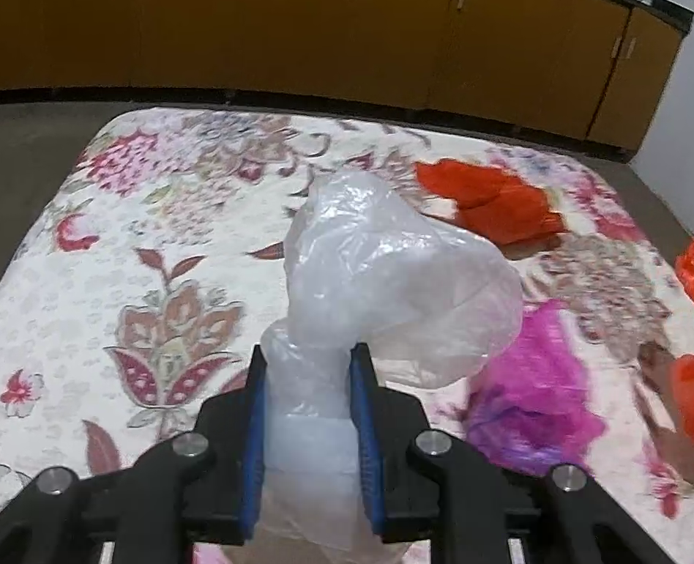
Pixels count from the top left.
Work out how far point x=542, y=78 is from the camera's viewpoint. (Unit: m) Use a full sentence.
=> In camera coordinates, point x=542, y=78 has a depth of 1.574 metres.
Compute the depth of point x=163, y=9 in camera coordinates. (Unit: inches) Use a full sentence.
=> Looking through the camera, point x=163, y=9 is about 49.3 inches away.
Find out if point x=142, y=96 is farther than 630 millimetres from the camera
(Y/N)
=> Y.
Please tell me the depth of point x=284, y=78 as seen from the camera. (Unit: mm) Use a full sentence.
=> In this image, the depth of point x=284, y=78 is roughly 1510 millimetres.
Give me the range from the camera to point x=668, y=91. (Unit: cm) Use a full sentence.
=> Measured from the camera, point x=668, y=91 is 158.6 centimetres away.
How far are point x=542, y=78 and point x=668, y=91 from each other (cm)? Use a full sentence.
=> Going straight from point x=542, y=78 to point x=668, y=91 covers 73.8 centimetres.
